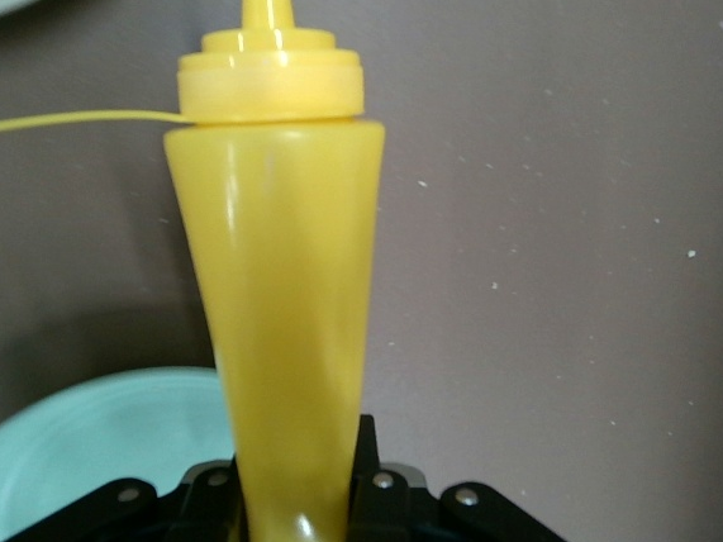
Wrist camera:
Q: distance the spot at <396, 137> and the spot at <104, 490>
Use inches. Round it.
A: 7
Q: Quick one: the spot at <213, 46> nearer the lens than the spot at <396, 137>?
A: Yes
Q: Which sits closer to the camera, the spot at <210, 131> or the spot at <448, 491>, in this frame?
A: spot at <210, 131>
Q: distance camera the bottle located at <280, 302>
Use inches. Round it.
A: 4
